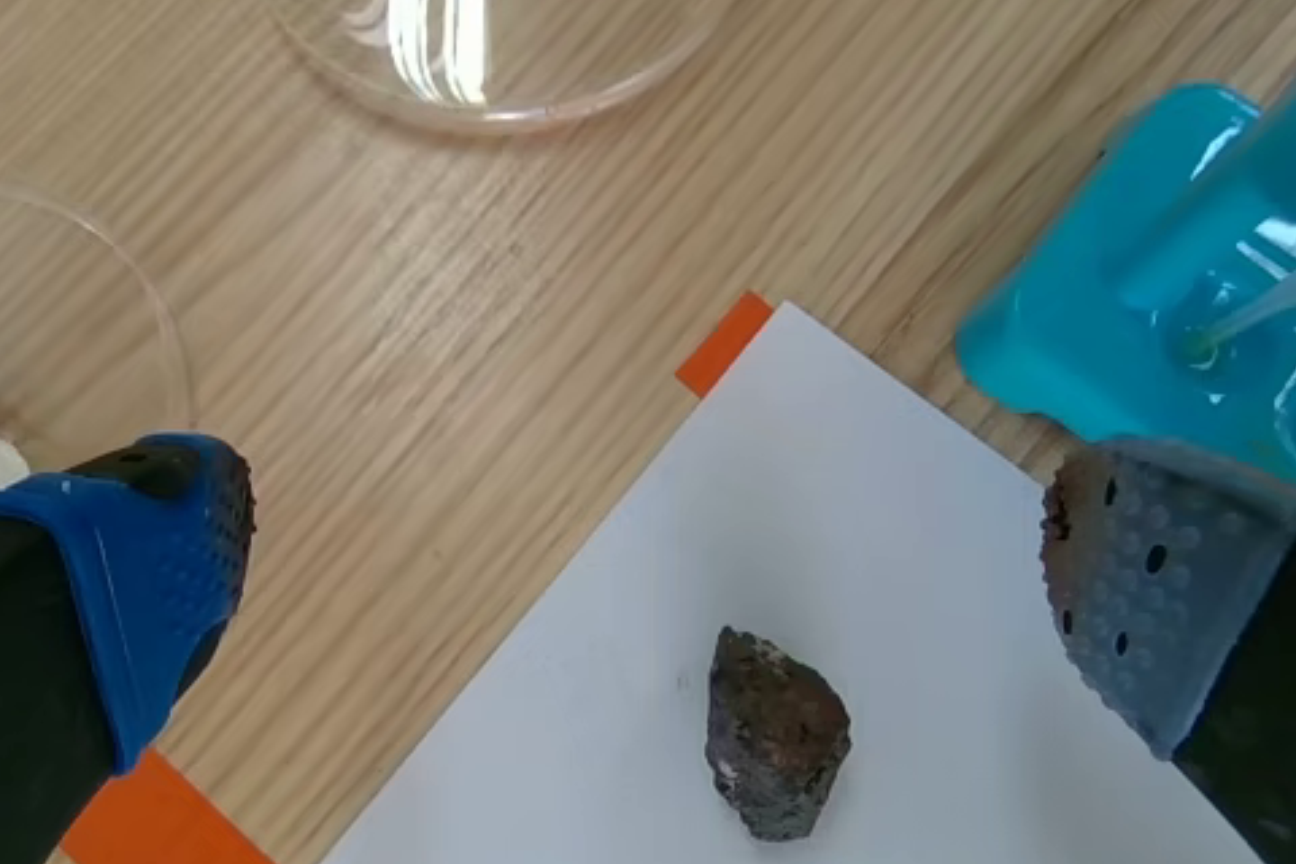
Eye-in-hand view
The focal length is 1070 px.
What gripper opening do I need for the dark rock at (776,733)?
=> 19 millimetres
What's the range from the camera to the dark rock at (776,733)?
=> 138 millimetres
